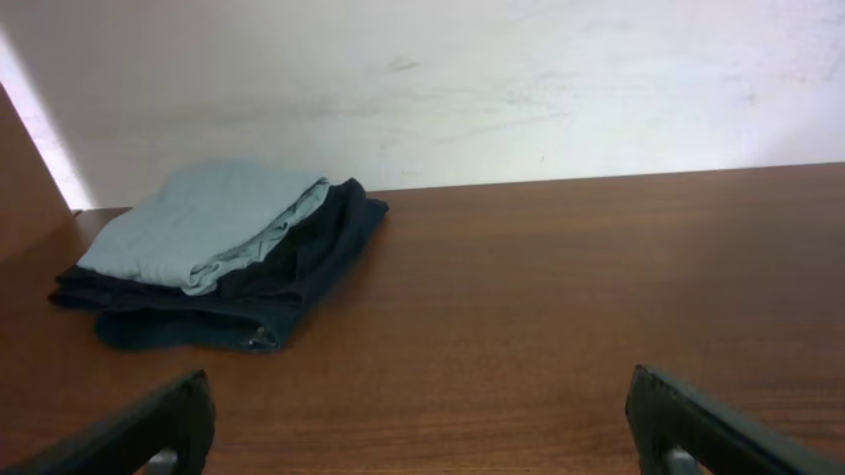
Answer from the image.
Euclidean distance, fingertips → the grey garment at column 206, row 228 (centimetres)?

About 38.3 cm straight-line.

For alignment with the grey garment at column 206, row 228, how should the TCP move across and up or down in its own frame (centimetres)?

It's 21.0 cm left and 10.2 cm down in the gripper's frame.

